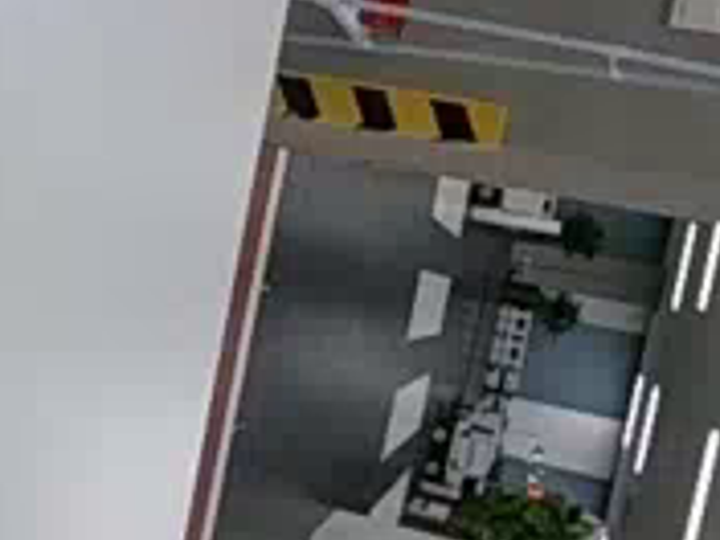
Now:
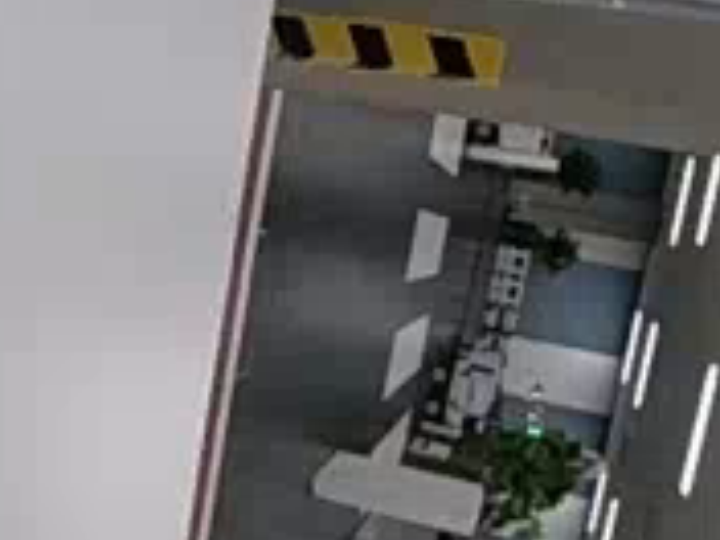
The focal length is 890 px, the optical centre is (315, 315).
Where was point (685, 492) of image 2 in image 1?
out of view
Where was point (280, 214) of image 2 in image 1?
[282, 273]
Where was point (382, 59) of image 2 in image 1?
[385, 122]
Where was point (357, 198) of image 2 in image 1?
[360, 256]
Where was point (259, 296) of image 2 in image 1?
[260, 351]
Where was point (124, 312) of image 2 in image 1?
[119, 359]
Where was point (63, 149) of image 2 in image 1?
[66, 202]
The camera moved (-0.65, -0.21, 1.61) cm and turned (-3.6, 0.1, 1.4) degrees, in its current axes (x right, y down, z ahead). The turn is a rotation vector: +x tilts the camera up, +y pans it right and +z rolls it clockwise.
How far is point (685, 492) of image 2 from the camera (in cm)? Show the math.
In image 1: out of view, so can't triangulate
Depth by eye ≈ 819.5 cm
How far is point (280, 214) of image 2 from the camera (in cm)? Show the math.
In image 1: (282, 273)
Lens distortion: small
Without the rotation = (282, 273) rotated by (3.6, -0.1, -1.4) degrees = (279, 218)
Parallax in y = 218 - 214 = 4 px, too small to triangulate
Depth by eye ≈ 340.4 cm
